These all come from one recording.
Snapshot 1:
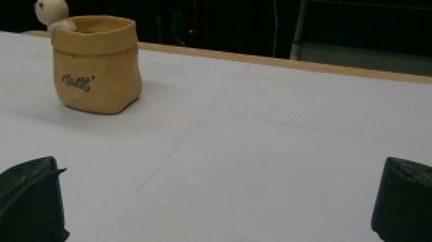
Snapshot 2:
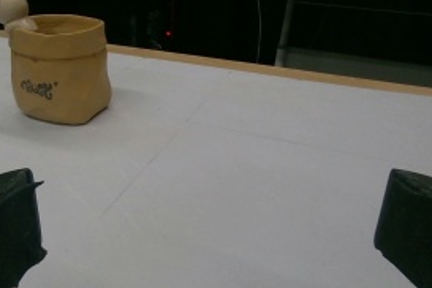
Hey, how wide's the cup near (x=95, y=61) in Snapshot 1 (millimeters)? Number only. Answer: 79
